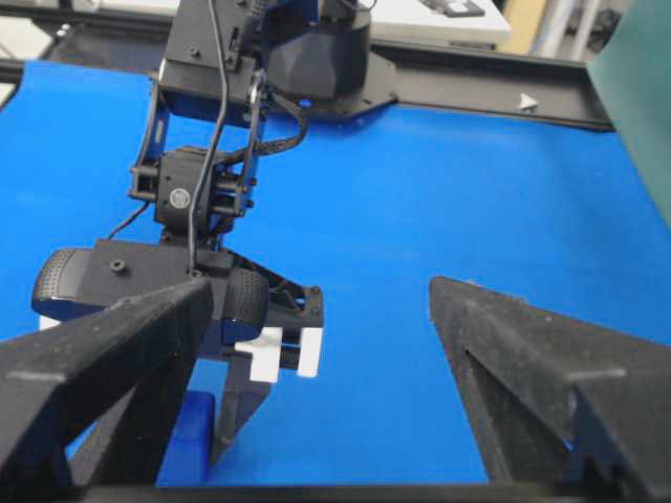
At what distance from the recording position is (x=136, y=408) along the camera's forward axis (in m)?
0.125

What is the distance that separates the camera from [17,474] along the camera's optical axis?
0.254ft

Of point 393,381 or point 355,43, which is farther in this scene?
point 355,43

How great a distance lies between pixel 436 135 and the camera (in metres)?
0.717

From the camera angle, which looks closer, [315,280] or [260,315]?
[260,315]

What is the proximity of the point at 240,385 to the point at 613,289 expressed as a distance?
0.372m

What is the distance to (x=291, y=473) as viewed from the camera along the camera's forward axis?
416mm

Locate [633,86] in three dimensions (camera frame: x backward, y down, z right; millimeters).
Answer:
(-766, -196, 341)

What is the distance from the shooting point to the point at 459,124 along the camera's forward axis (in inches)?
29.06

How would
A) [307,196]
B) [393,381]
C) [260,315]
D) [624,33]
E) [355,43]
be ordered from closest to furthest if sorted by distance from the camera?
[260,315]
[393,381]
[307,196]
[355,43]
[624,33]

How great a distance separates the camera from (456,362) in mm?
140

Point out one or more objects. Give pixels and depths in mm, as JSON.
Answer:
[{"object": "block", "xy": [191, 450], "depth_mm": 349}]

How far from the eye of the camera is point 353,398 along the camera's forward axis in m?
0.465

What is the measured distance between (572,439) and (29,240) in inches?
20.27

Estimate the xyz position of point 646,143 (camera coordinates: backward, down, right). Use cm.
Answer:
(-71.3, -12.3, 33.0)

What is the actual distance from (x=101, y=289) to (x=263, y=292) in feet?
0.222

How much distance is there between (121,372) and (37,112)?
63.1 cm

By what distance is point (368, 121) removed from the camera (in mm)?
724
